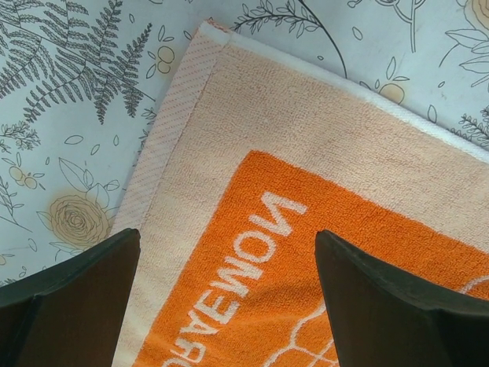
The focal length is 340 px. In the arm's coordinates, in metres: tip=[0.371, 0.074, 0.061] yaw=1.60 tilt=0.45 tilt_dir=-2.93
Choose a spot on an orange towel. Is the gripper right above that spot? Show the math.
Orange towel: pixel (285, 156)
Where the gripper would land: (237, 185)
Offset right in the image ≈ 0.028 m
Offset up in the image ≈ 0.018 m
Image right, in the arm's axes = (cos(yaw), sin(yaw)) = (cos(1.60), sin(1.60)) = (-0.029, 1.000)
Image up, in the arm's axes = (-sin(yaw), cos(yaw)) = (-1.000, -0.029)
Move = offset right × image right + offset up × image up = 0.028 × (-0.029, 1.000) + 0.018 × (-1.000, -0.029) = (-0.019, 0.027) m
Goal = tip + move = (0.371, 0.074) + (-0.019, 0.027) = (0.352, 0.101) m
Length of the move = √((-0.019)² + 0.027²) = 0.033 m
Lined up (within 0.02 m)? 0.033 ≥ 0.02, so no
